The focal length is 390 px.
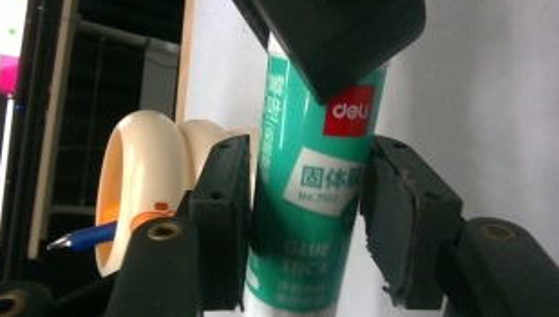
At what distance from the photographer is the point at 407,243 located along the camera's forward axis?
0.075 m

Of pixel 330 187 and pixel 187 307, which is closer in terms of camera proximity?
pixel 187 307

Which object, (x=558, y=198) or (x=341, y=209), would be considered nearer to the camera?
(x=341, y=209)

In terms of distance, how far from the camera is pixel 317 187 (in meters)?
0.073

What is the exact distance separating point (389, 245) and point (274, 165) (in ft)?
0.099

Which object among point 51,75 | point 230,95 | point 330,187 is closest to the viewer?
point 330,187

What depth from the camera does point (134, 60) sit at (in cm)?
175.3

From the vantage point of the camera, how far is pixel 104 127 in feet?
5.476

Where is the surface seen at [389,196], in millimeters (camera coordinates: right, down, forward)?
(23, 8, 83)

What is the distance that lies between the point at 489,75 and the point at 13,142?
5.464 feet

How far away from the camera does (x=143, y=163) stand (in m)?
0.190

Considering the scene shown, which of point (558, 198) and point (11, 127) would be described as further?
point (11, 127)

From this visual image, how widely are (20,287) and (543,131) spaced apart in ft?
0.475

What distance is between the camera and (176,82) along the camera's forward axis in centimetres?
182.3

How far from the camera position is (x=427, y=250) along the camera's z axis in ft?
0.243

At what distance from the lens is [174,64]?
5.976 ft

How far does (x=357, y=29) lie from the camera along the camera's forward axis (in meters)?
0.065

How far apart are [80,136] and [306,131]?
1.756m

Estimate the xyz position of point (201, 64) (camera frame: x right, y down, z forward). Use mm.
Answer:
(-82, -99, 412)

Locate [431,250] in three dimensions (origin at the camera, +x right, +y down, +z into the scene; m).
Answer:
(0.028, 0.017, 0.074)

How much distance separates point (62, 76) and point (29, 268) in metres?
0.716

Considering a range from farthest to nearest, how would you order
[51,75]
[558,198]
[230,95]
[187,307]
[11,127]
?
[11,127], [51,75], [230,95], [558,198], [187,307]

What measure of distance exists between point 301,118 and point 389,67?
5.17 inches
